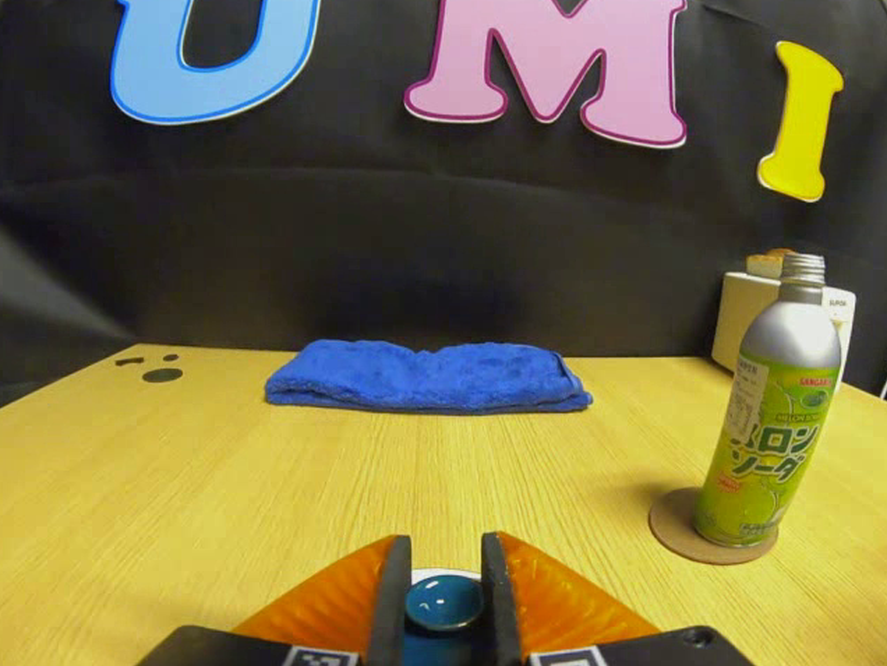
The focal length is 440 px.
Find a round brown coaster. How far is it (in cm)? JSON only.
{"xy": [668, 518], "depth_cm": 24.9}
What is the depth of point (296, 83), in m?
0.45
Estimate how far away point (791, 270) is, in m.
0.18
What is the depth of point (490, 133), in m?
0.50
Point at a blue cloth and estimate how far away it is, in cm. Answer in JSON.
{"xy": [470, 379], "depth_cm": 53.7}
